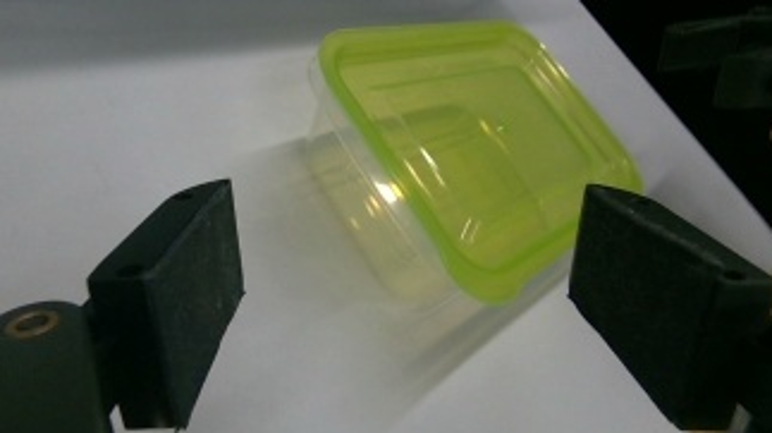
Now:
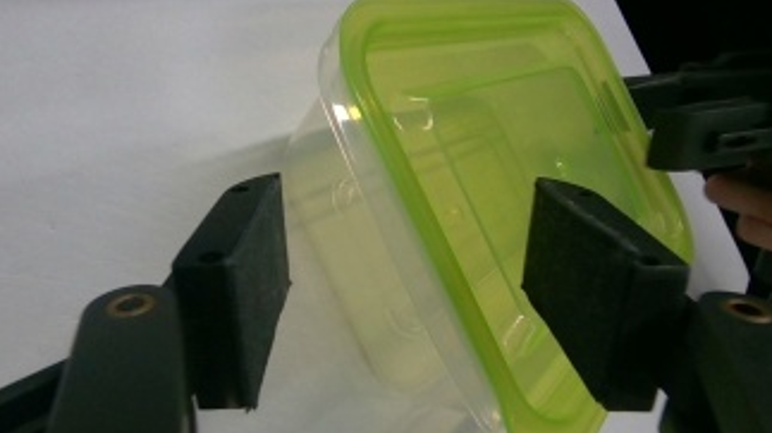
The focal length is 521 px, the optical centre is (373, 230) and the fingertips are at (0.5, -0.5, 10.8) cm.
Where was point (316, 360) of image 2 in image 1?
[337, 275]
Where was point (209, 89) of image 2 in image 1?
[252, 111]
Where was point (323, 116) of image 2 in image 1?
[325, 118]
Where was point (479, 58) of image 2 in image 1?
[437, 67]
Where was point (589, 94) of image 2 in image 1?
[537, 86]
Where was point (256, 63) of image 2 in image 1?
[283, 93]
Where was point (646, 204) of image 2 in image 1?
[599, 159]
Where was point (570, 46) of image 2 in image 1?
[516, 54]
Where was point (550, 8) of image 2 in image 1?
[492, 28]
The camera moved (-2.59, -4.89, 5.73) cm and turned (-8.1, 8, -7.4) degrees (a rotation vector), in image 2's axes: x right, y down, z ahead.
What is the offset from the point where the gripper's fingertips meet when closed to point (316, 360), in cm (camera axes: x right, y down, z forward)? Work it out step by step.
Same point in image 1: (337, 275)
Lens distortion: small
Corrected for the turn = (337, 275) rotated by (8.1, -8, 7.4) degrees = (262, 192)
Disparity in y = 192 - 360 = -168 px
Pixels from centre = 192 - 230 = -38 px
Depth = (focal length * move down - pixels from centre * move ahead) / disparity = (521 * (-4.89) - (-38) * 5.73) / (-168) = (-2547.69 - (-217.74)) / (-168) = -2329.95 / (-168) = 13.9 cm
Right of the camera = (x - centre x) * depth / focal length = (316 - 373) * 13.9 / 521 = -1.5 cm
Down from the camera = (y - centre y) * depth / focal length = (360 - 230) * 13.9 / 521 = 3.5 cm
Offset = (right, down, depth) - fingertips = (-1.5, 3.5, 13.9) - (0.5, -0.5, 10.8) = (-2.0, 4.0, 3.1) cm
Between the fingers? no
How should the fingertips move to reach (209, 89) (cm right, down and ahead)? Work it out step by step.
Same point in image 1: (252, 111)
Lens distortion: small
Corrected for the turn = (252, 111) rotated by (8.1, -8, 7.4) degrees = (188, 2)
Disparity in y = 2 - 89 = -87 px
Pixels from centre = 2 - 230 = -228 px
Depth = (focal length * move down - pixels from centre * move ahead) / disparity = (521 * (-4.89) - (-228) * 5.73) / (-87) = (-2547.69 - (-1306.44)) / (-87) = -1241.25 / (-87) = 14.3 cm
Right of the camera = (x - centre x) * depth / focal length = (209 - 373) * 14.3 / 521 = -4.5 cm
Down from the camera = (y - centre y) * depth / focal length = (89 - 230) * 14.3 / 521 = -3.9 cm
Offset = (right, down, depth) - fingertips = (-4.5, -3.9, 14.3) - (0.5, -0.5, 10.8) = (-5.0, -3.4, 3.5) cm
Between the fingers? no
